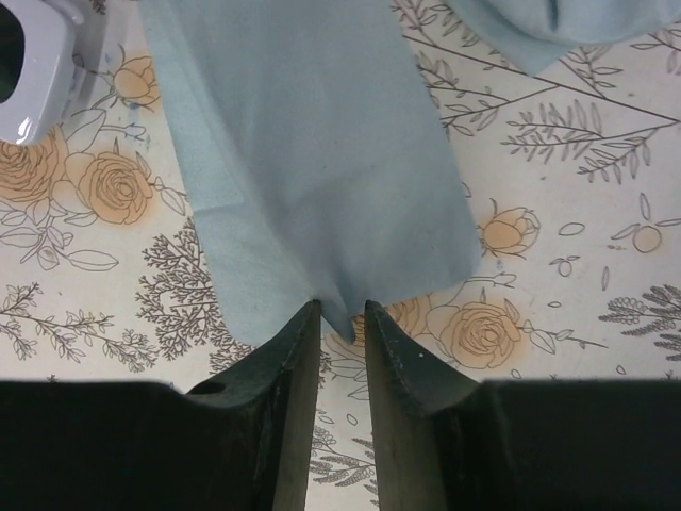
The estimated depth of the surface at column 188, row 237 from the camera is 16 centimeters.
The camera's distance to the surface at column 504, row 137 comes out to 14 centimeters.
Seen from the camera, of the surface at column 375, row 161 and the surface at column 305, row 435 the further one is the surface at column 375, row 161.
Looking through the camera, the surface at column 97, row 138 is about 15 centimeters away.
